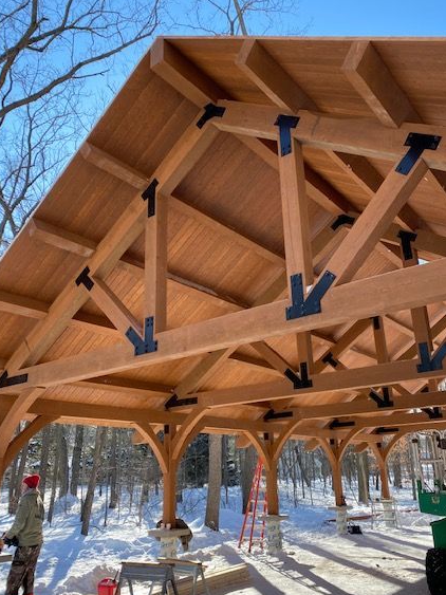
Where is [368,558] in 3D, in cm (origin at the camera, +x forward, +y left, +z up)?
(1109, -320, -575)

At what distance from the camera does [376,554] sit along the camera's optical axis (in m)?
11.6

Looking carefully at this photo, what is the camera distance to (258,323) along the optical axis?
4205 millimetres

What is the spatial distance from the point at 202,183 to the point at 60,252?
204cm

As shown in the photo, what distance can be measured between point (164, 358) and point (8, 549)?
9352 mm

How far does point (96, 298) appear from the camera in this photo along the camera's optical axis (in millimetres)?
6210

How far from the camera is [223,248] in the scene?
7804mm

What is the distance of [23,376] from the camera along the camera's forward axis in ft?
22.7

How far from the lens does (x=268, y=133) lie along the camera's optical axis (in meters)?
5.06

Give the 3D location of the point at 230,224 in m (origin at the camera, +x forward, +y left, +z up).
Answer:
(7.42, -0.12, 1.06)

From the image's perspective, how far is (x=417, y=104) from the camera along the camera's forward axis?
3815mm

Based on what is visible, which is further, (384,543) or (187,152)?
(384,543)

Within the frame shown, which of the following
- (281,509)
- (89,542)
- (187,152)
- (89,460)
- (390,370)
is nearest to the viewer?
(187,152)

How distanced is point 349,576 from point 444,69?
348 inches

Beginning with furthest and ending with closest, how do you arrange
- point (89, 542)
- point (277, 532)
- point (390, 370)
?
point (89, 542)
point (277, 532)
point (390, 370)

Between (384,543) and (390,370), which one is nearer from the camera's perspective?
(390,370)

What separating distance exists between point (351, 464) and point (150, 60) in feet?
130

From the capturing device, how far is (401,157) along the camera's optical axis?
3.78 meters

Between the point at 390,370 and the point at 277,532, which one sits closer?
the point at 390,370

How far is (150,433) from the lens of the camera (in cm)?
987

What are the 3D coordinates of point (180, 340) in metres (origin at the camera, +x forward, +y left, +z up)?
(4.82, 0.41, -0.41)

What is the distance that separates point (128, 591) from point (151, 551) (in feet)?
24.7

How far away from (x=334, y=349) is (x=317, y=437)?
505 cm
